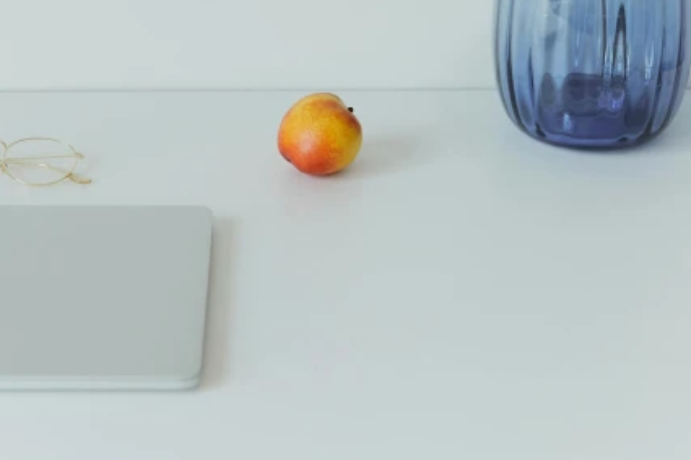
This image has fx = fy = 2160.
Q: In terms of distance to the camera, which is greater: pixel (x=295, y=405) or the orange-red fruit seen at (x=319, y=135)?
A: The orange-red fruit seen at (x=319, y=135)
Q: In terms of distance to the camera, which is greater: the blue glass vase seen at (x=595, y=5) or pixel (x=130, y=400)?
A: The blue glass vase seen at (x=595, y=5)
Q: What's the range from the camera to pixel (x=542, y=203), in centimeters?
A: 144 centimeters
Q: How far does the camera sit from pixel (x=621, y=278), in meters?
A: 1.35 meters
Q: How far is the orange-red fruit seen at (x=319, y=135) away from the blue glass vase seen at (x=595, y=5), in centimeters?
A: 21 centimeters
